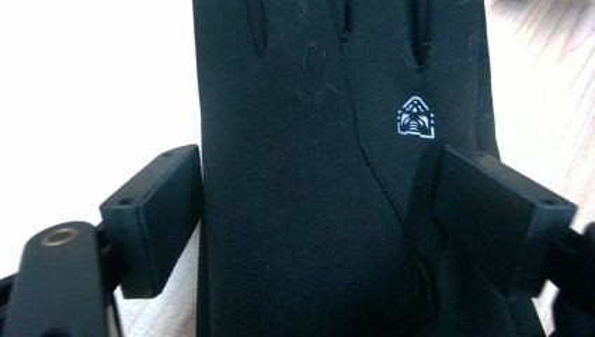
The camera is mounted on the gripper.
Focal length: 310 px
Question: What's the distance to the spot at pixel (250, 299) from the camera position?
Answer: That's 8.4 centimetres.

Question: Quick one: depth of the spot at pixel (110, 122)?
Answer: The spot at pixel (110, 122) sits about 10.9 centimetres away.

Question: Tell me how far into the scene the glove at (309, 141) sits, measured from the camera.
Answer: Looks like 9.4 centimetres.

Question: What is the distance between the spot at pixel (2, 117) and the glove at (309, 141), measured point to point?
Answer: My estimate is 10.9 centimetres.

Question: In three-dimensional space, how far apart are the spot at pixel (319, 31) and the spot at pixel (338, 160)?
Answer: approx 4.4 centimetres

